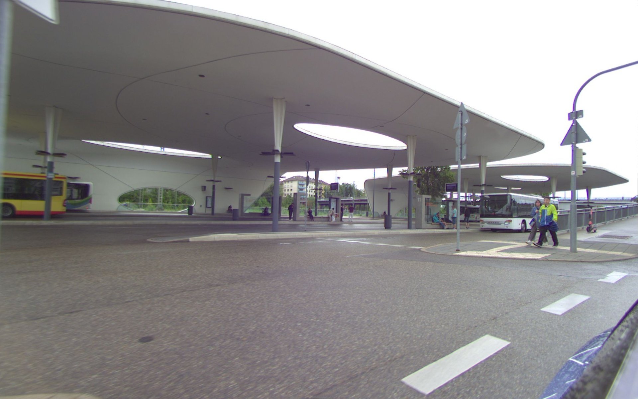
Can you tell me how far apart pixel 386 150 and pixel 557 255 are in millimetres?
25285

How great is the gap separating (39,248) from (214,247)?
4.80 metres

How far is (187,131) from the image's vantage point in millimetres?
25415

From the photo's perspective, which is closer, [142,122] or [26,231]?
[26,231]

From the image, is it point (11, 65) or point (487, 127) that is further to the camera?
point (487, 127)

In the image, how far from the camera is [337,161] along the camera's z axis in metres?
38.3

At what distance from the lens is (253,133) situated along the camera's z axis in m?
25.2

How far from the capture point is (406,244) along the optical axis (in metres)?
12.0

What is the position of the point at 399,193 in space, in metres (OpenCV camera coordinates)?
(18.66, -0.50, 72.97)

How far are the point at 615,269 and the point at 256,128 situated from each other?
2081cm

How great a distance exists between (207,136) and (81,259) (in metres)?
20.5

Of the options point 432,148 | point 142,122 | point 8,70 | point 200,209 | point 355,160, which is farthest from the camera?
point 200,209

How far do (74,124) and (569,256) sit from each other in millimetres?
29434

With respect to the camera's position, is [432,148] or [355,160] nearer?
[432,148]

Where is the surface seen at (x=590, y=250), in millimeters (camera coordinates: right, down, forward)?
(8482, 1613, 10146)

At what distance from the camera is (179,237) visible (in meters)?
12.7

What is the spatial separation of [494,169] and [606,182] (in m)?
25.5

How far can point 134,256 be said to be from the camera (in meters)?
8.34

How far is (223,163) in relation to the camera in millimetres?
44074

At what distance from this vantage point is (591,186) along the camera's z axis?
186 ft

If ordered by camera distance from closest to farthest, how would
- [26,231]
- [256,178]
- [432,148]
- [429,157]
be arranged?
1. [26,231]
2. [432,148]
3. [429,157]
4. [256,178]

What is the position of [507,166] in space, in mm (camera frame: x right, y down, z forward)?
(24747, -3572, 42249)

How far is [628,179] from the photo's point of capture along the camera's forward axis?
5298 cm
